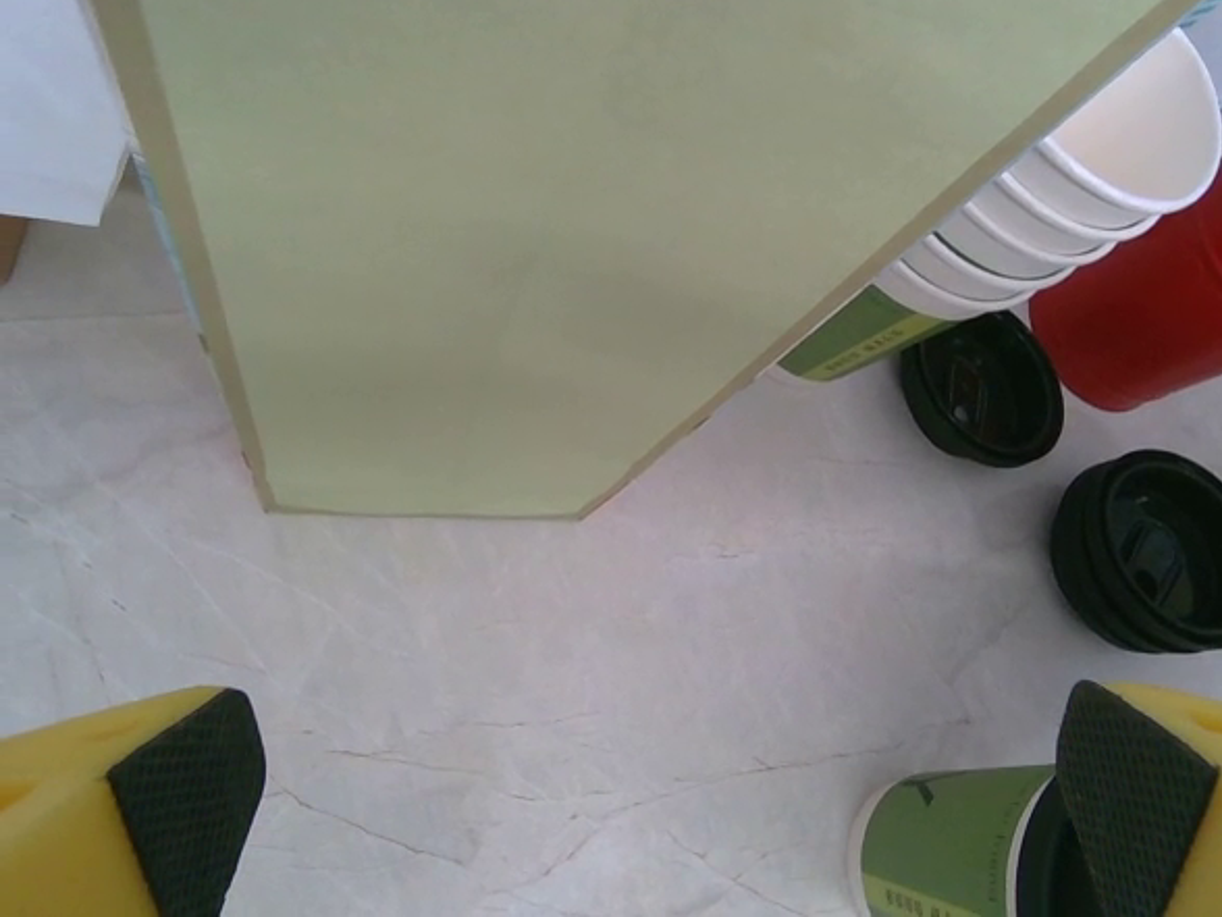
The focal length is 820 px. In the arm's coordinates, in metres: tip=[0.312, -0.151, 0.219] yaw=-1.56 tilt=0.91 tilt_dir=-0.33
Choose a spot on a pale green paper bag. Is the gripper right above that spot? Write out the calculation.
Pale green paper bag: at (624, 188)
Spot straight below the gripper: (415, 745)
Offset right in the image ≈ -0.006 m, after correcting for the viewing angle (in raw pixels, the point is right of the landing spot)
Offset up in the image ≈ 0.070 m
Image right, in the arm's axes = (cos(yaw), sin(yaw)) = (cos(-1.56), sin(-1.56)) = (0.011, -1.000)
Image up, in the arm's axes = (-sin(yaw), cos(yaw)) = (1.000, 0.011)
Move = offset right * image right + offset up * image up = -0.006 * (0.011, -1.000) + 0.070 * (1.000, 0.011) = (0.070, 0.007) m
Target = tip + move = (0.312, -0.151) + (0.070, 0.007) = (0.382, -0.144) m
Length of the move = sqrt(0.070^2 + 0.007^2) = 0.070 m
Lined up (within 0.02 m)? 0.070 >= 0.02, so no
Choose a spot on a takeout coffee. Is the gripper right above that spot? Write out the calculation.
Takeout coffee: at (946, 843)
Spot straight below the gripper: (415, 745)
Offset right in the image ≈ 0.156 m
Offset up in the image ≈ -0.030 m
Image right, in the arm's axes = (cos(yaw), sin(yaw)) = (cos(-1.56), sin(-1.56)) = (0.011, -1.000)
Image up, in the arm's axes = (-sin(yaw), cos(yaw)) = (1.000, 0.011)
Move = offset right * image right + offset up * image up = 0.156 * (0.011, -1.000) + (-0.030) * (1.000, 0.011) = (-0.028, -0.156) m
Target = tip + move = (0.312, -0.151) + (-0.028, -0.156) = (0.284, -0.307) m
Length of the move = sqrt((-0.028)^2 + (-0.156)^2) = 0.158 m
Lined up (within 0.02 m)? 0.158 >= 0.02, so no
